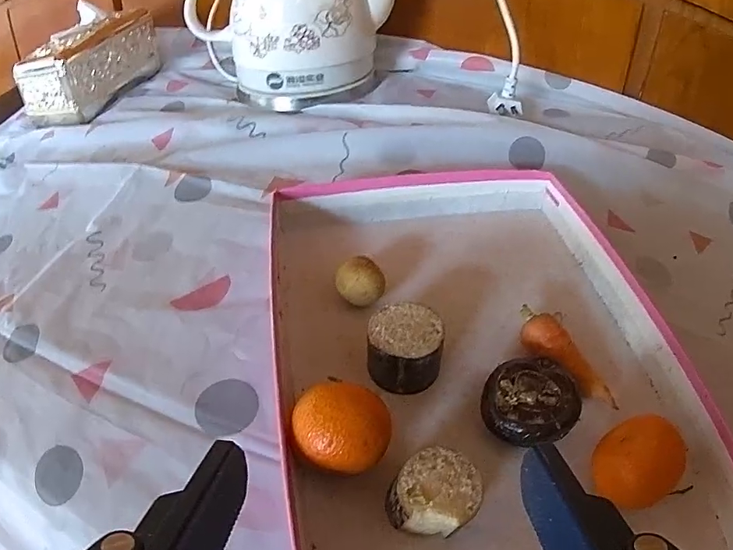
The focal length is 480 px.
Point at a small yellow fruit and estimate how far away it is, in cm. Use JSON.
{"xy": [357, 281], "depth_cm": 23.9}
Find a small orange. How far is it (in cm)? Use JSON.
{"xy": [340, 422], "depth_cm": 17.1}
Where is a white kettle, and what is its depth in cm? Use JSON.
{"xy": [306, 13], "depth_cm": 36.6}
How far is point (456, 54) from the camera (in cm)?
47.2
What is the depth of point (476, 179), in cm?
30.1
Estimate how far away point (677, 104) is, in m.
0.435
